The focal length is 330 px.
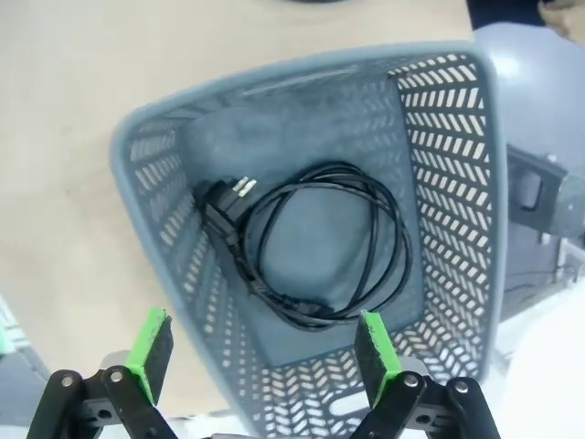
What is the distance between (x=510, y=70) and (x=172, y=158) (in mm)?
1477

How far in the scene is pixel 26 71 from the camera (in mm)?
214

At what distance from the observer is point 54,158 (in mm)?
251

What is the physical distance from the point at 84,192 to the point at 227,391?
0.217 metres

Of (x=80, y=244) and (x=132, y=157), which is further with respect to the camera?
(x=80, y=244)

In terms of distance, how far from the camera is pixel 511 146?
3.861 feet

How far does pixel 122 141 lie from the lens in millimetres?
145

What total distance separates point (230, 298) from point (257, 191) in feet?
0.350

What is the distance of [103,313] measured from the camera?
31.4 cm

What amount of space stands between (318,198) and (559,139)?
1.725 m

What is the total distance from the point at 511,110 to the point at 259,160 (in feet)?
4.658

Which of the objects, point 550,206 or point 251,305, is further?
point 550,206

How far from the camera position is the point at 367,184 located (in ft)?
0.943

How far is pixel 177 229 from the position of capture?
0.213m

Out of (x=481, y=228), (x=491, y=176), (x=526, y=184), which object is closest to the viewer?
(x=491, y=176)

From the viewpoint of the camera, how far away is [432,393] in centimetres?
9.0

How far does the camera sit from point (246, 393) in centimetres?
24.6

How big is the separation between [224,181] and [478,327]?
25.7 cm

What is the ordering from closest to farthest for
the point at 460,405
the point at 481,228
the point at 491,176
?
the point at 460,405
the point at 491,176
the point at 481,228

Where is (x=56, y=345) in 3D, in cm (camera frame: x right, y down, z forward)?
(-29.4, 14.7, 31.9)

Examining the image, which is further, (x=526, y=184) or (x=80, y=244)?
(x=526, y=184)

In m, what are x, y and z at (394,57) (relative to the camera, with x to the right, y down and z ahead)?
(0.054, -0.090, 0.154)

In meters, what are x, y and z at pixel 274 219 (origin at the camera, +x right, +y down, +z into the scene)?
(-0.015, -0.006, 0.286)
